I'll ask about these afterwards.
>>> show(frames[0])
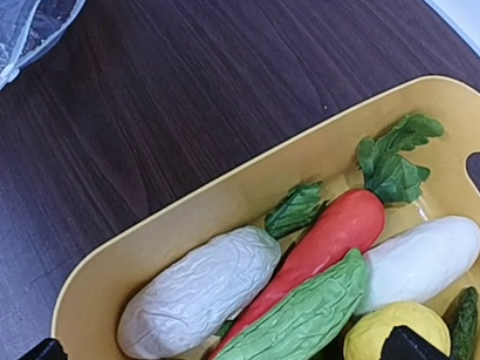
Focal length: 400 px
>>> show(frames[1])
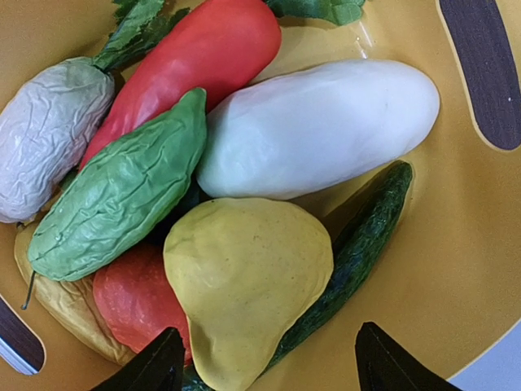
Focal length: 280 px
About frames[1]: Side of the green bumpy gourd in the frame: left.
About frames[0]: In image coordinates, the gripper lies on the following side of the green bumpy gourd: left.
